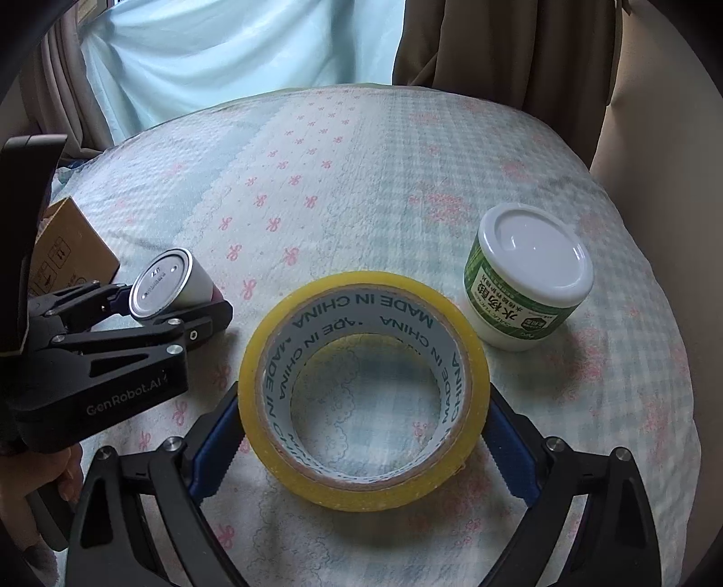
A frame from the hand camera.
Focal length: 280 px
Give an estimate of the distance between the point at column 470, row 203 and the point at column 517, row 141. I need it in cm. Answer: approximately 19.4 cm
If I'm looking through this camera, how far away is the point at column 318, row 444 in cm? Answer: approximately 12.1 cm
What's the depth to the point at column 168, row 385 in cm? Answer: approximately 8.5 cm
